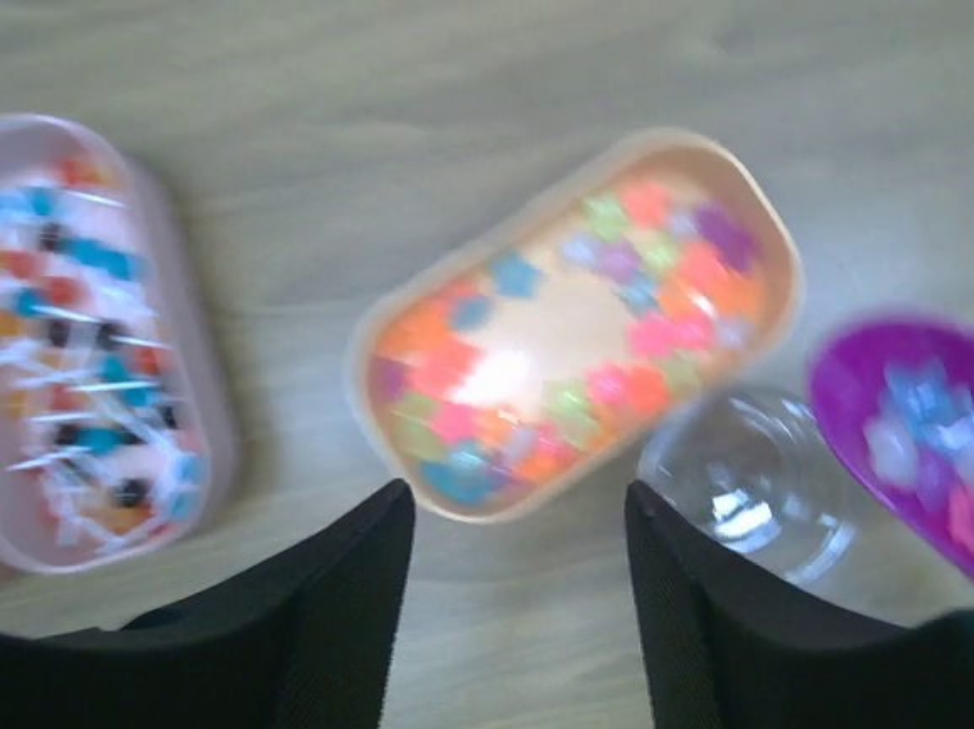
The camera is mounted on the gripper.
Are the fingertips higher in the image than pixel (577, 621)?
Yes.
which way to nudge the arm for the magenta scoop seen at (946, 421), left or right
From the hand's current position, the magenta scoop seen at (946, 421) is to the right.
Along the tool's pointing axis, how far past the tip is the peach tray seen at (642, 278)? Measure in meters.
To be level with the peach tray seen at (642, 278), the gripper must still advance 0.163 m.
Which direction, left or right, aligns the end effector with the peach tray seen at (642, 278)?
With respect to the fingers, the peach tray seen at (642, 278) is located on the right.
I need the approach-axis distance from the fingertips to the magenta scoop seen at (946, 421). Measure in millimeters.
Looking down the gripper's axis, the fingertips are behind the magenta scoop seen at (946, 421) by 45 mm.
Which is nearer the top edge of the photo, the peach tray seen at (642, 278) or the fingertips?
The peach tray seen at (642, 278) is closer to the top edge than the fingertips.
